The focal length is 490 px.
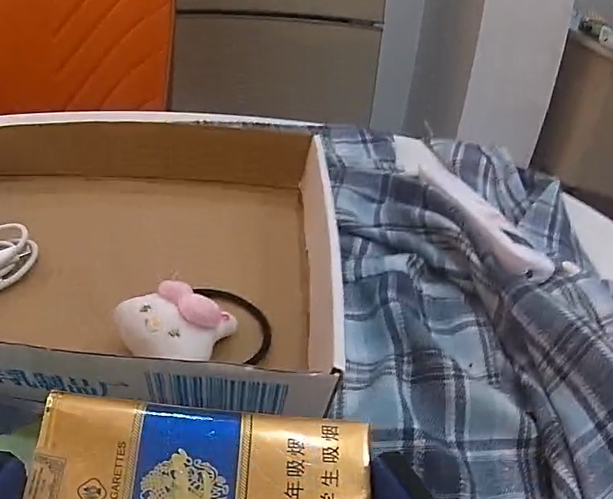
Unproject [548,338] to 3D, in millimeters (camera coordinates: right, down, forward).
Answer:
(119, 37, 212)

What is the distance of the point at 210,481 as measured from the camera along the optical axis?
0.100 m

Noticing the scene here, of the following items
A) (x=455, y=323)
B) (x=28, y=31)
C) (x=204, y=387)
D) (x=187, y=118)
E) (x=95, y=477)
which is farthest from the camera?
(x=28, y=31)

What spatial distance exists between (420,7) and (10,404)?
1.590 m

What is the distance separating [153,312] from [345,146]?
256 mm

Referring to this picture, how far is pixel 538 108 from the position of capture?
44.58 inches

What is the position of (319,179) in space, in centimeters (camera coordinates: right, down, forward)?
(0.8, -3.7, 26.0)

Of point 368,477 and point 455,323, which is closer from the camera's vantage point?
point 368,477

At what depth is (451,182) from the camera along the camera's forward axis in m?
0.337

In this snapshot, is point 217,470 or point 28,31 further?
point 28,31

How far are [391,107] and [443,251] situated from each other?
1459mm

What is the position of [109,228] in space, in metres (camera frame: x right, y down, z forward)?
(-0.112, -0.014, 0.264)

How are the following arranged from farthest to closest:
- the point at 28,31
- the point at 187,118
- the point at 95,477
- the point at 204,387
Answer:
1. the point at 28,31
2. the point at 187,118
3. the point at 204,387
4. the point at 95,477

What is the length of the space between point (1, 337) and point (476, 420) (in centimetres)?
22.0

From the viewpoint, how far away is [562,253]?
29.8 centimetres

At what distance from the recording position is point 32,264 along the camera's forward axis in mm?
224

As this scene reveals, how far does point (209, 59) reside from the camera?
3.211ft

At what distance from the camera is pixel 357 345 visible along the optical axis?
8.82 inches

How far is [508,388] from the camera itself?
0.211m

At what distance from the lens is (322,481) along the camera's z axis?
105 millimetres

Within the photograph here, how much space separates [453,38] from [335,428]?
1.299 meters

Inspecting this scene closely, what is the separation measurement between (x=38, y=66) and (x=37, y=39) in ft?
0.133
